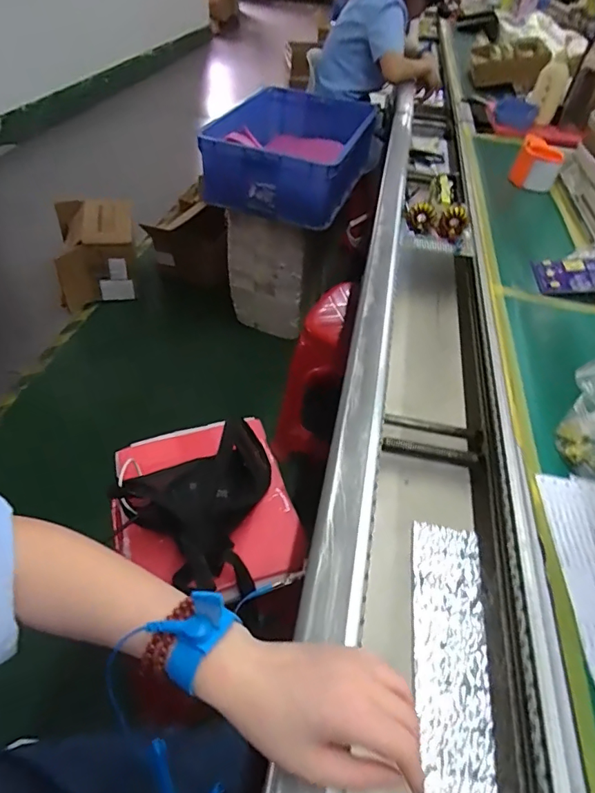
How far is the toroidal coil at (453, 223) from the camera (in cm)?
85.0
